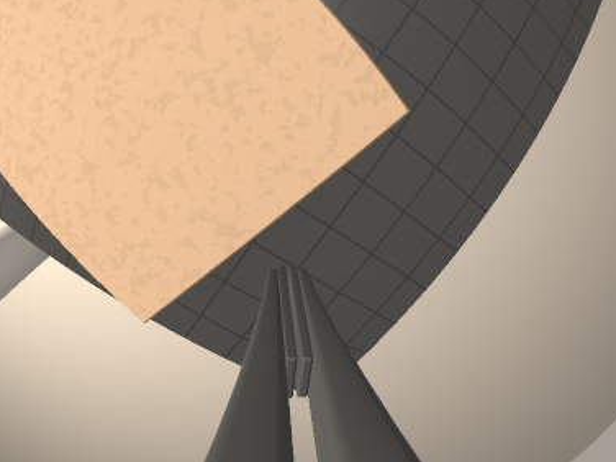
(1) Tell me the distance from the camera to the box seen at (161,92). Answer in inches.
Solution: 3.1 in
(2) Tell me the distance from the camera to the surface at (495,136). Answer in inches.
Solution: 5.1 in
(3) Tell me the distance from the camera to the surface at (315,212). Answer in inches.
Solution: 5.3 in
(4) Tell me the distance from the camera to the surface at (5,351). Answer in inches.
Solution: 50.2 in
(5) Tell me the distance from the camera to the surface at (549,213). Answer in inches.
Solution: 48.8 in
(6) Tell me the distance from the camera to the surface at (489,221). Answer in inches.
Solution: 47.9 in
